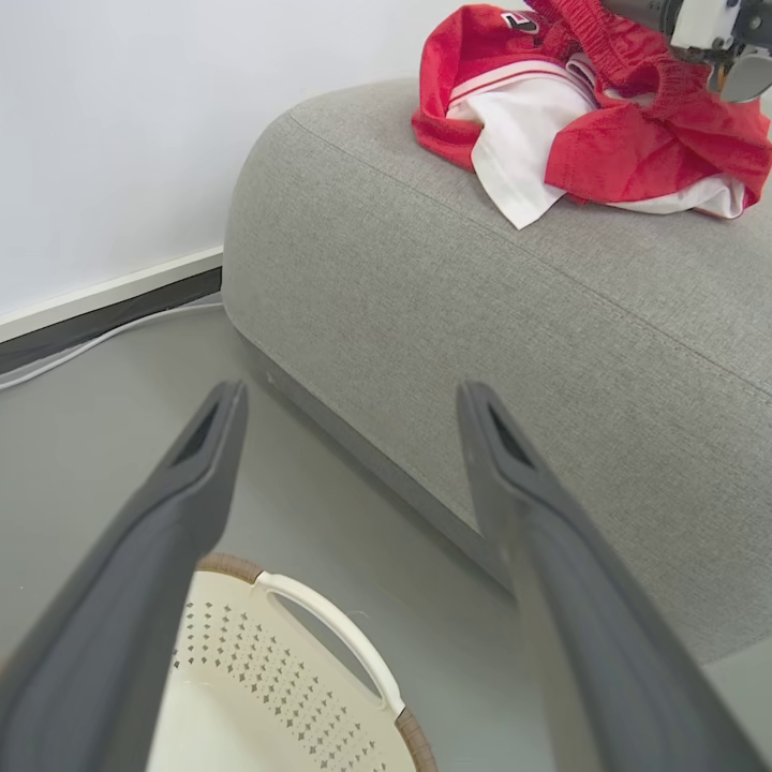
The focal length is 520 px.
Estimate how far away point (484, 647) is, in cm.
43.5
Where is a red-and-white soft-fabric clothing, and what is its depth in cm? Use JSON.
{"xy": [565, 108], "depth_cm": 32.4}
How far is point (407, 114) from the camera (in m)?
0.40
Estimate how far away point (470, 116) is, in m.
0.35
